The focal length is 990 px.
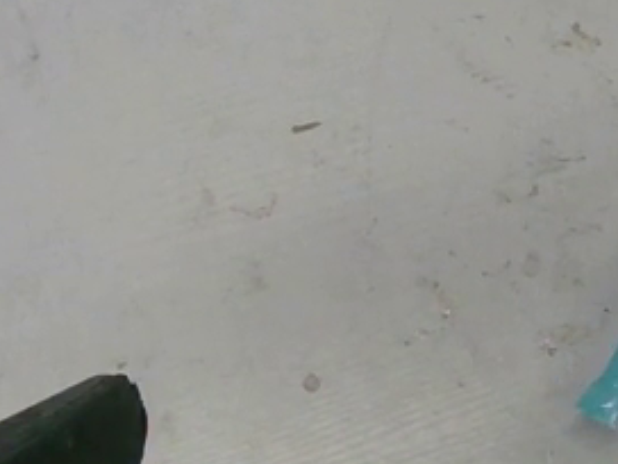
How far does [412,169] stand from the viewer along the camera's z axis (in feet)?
1.357

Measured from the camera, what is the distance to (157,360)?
40.3cm

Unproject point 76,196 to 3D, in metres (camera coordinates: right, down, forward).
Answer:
(-0.095, -0.014, 0.431)

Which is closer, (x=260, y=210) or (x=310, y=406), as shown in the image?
(x=310, y=406)

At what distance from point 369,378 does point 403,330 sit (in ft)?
0.077

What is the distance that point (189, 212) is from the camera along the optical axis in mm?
421

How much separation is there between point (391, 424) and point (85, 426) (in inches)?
10.31

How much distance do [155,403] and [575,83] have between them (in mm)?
219

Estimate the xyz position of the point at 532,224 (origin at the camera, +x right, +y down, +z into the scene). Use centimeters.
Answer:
(9.3, -0.3, 39.8)

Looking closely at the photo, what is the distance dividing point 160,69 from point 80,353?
0.418ft

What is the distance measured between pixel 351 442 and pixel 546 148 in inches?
5.76

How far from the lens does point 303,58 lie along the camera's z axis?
0.438 meters

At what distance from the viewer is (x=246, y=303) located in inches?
15.94

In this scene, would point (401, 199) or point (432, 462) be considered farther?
point (401, 199)

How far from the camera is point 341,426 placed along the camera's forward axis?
0.383 meters

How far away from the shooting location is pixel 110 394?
0.142 metres

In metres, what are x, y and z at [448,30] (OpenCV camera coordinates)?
(0.062, -0.088, 0.433)

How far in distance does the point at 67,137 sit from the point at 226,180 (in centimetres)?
7.2

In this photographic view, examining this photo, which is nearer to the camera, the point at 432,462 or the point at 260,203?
the point at 432,462

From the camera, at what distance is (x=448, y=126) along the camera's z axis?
0.418m

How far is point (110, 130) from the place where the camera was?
43.9cm
